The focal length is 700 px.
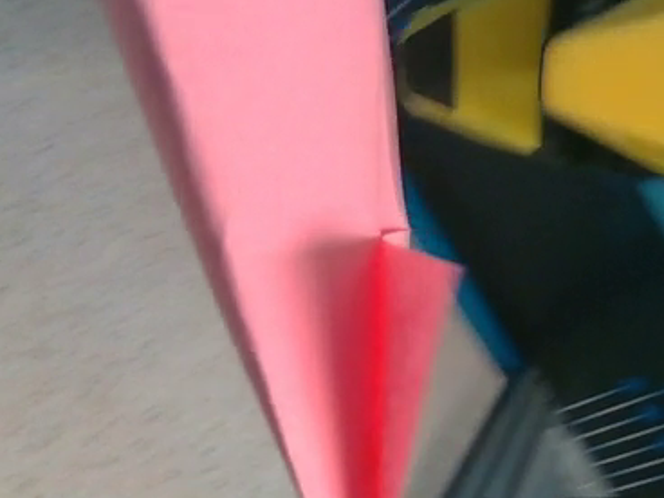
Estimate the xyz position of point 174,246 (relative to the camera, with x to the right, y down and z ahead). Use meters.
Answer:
(-0.102, -0.001, 0.464)

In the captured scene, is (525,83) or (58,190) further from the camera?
(58,190)

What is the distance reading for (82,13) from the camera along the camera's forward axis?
0.50 metres

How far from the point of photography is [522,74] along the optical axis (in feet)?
0.70

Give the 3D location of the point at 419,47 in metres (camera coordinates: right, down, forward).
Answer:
(0.025, -0.056, 0.200)

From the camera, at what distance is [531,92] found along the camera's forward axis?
0.710ft

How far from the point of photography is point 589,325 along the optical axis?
2.313 feet

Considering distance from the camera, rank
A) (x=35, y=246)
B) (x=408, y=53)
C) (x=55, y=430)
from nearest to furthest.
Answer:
(x=408, y=53) → (x=55, y=430) → (x=35, y=246)

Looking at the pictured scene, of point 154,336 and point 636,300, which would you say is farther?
point 636,300

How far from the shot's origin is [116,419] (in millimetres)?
378

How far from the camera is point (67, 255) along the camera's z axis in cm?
40.5

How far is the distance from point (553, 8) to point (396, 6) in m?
0.51

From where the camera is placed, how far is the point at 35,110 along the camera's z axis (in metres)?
0.44

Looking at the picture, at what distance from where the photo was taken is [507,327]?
0.75m

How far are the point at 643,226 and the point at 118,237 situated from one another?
0.48 metres

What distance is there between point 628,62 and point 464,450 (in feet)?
1.64

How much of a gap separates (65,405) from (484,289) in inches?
19.26

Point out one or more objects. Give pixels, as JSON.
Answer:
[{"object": "paper", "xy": [269, 127]}]
